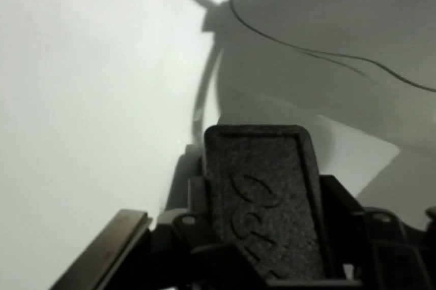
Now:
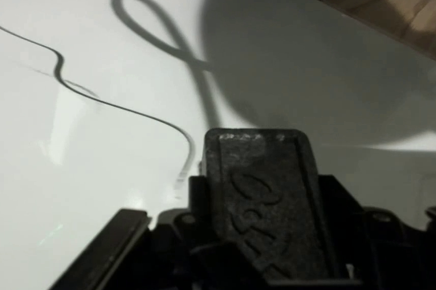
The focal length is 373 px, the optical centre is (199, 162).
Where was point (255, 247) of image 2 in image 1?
moved
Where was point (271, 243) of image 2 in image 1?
moved
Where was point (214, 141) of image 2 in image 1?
moved
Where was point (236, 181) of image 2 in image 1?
moved
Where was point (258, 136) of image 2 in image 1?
moved
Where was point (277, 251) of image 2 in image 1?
moved
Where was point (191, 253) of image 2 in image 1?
on the gripper
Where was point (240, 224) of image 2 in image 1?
moved
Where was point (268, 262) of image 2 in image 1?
moved
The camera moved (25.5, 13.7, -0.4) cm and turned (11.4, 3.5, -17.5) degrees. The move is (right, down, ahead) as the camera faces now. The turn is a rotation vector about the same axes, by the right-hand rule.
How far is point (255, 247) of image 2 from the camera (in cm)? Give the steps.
Match in image 1: it moved, so can't triangulate
Estimated depth ≈ 13.6 cm
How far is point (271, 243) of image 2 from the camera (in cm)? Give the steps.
Match in image 1: it moved, so can't triangulate
Estimated depth ≈ 13.8 cm
